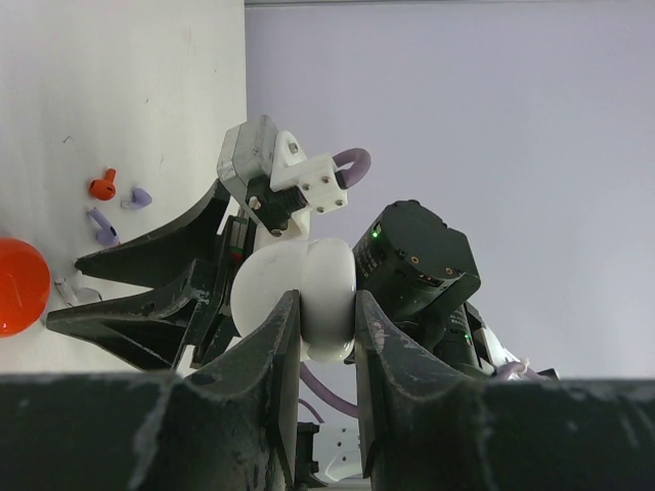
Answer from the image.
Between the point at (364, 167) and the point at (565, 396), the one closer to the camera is the point at (565, 396).
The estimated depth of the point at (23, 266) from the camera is 0.197 metres.
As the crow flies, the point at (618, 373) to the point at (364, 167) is 0.923 metres.
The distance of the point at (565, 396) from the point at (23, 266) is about 0.239 metres.
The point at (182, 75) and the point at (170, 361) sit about 0.343 metres from each other.
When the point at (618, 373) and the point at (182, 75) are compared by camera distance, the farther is the point at (618, 373).
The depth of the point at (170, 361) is 0.235 metres.
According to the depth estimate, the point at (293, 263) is 0.153 metres from the camera.
